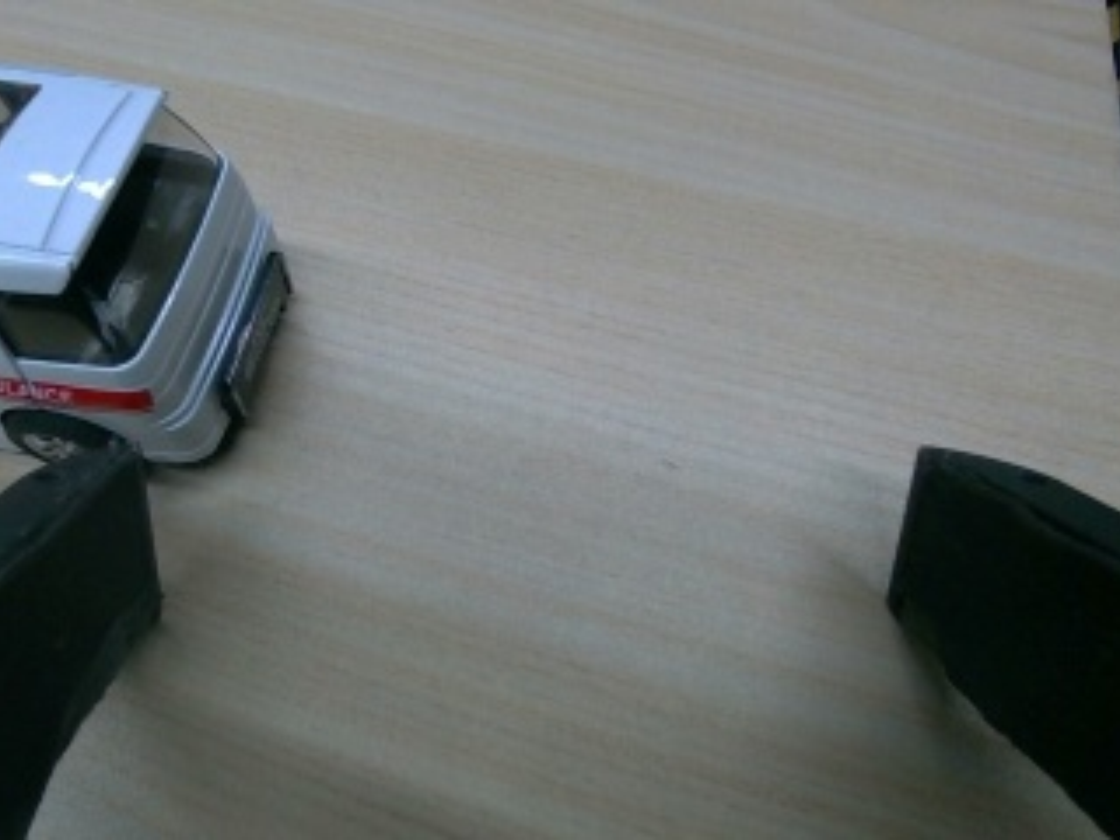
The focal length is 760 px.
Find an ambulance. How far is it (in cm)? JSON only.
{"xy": [33, 288], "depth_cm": 7.5}
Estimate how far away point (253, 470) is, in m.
0.105
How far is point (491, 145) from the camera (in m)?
0.134
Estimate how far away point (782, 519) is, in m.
0.102
